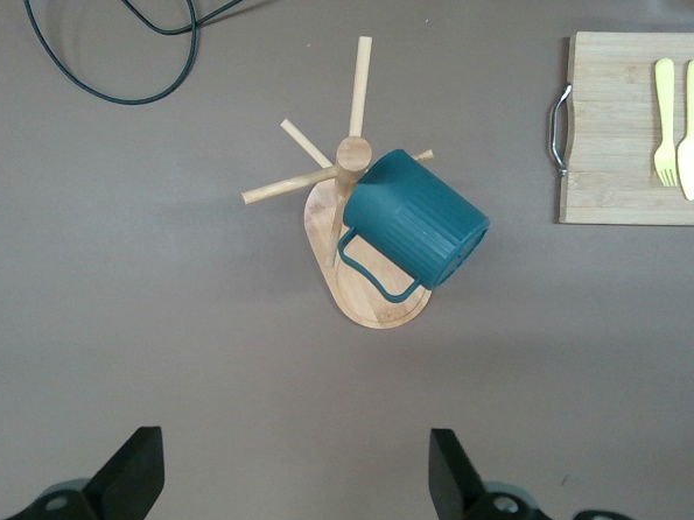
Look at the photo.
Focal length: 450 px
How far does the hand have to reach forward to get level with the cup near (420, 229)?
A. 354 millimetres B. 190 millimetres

B. 190 millimetres

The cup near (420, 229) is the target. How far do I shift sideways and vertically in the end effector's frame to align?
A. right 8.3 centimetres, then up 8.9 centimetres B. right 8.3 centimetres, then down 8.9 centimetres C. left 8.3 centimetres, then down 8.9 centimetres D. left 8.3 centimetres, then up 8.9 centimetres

A. right 8.3 centimetres, then up 8.9 centimetres

